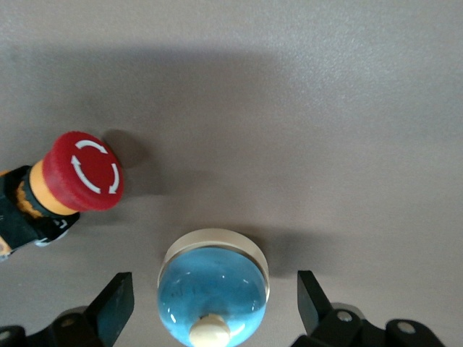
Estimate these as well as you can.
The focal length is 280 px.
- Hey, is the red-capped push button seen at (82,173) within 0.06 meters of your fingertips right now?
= No.
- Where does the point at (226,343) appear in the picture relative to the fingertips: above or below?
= Below.
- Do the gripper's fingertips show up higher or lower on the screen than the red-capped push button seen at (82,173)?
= Lower.
